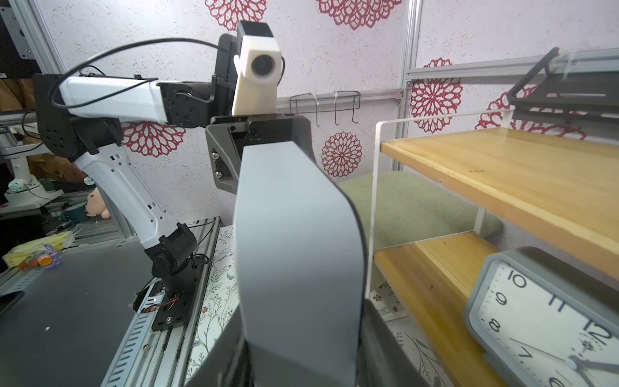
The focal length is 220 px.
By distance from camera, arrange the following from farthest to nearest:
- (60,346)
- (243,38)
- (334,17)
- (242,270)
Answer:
(334,17), (60,346), (243,38), (242,270)

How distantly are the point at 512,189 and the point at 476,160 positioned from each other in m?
0.063

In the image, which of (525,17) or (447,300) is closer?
(447,300)

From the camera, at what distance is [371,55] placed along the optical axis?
0.739m

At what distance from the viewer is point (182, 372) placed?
37.4 cm

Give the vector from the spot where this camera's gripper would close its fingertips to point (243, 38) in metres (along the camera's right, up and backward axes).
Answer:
(-0.054, 0.169, -0.087)

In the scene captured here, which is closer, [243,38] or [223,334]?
[223,334]

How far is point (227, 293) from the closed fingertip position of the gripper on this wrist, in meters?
0.490

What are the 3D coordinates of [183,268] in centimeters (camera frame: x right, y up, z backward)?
(-28.2, -16.9, -49.3)

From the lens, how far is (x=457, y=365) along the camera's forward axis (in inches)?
8.46

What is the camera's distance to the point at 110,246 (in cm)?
70.3

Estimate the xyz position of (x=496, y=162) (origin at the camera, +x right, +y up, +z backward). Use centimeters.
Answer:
(17.9, 2.3, -20.3)

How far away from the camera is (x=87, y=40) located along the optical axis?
565 millimetres

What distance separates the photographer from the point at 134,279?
0.570 m

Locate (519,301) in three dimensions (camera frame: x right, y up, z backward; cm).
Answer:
(19.3, -9.5, -19.6)

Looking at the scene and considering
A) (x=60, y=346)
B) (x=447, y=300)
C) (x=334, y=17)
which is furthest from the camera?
(x=334, y=17)

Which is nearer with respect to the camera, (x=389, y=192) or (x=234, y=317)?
(x=234, y=317)

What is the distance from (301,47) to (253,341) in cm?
76.7

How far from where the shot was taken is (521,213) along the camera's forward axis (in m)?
0.134

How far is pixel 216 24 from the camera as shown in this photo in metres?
0.614

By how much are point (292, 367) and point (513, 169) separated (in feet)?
0.748

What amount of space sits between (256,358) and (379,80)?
0.865m

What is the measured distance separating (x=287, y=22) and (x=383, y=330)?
0.774 meters

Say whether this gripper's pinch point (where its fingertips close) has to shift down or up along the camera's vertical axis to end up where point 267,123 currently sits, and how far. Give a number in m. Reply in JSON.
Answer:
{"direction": "up", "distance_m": 0.115}

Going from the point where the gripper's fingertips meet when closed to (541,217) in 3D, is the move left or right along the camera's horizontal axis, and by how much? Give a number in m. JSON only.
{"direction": "right", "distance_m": 0.135}

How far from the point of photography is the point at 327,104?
2.439 ft

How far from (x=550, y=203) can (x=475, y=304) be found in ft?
0.460
